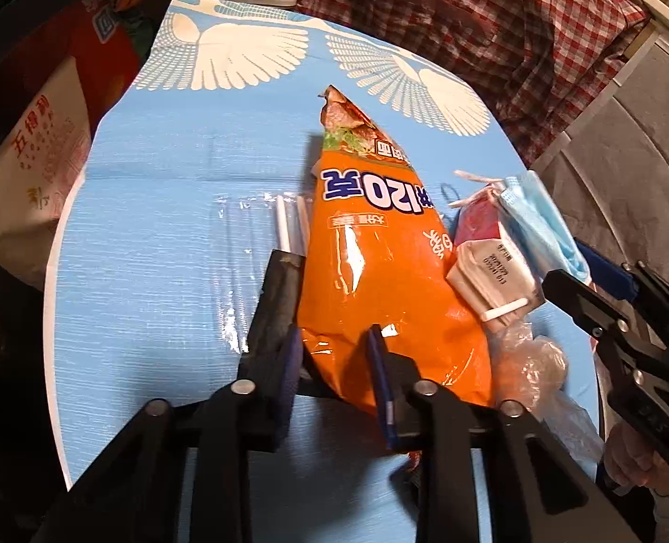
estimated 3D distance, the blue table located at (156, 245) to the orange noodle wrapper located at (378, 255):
0.121 meters
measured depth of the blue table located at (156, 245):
0.141 meters
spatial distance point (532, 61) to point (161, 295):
0.696 meters
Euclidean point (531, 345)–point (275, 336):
0.147 meters
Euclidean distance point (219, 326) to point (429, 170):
0.217 meters
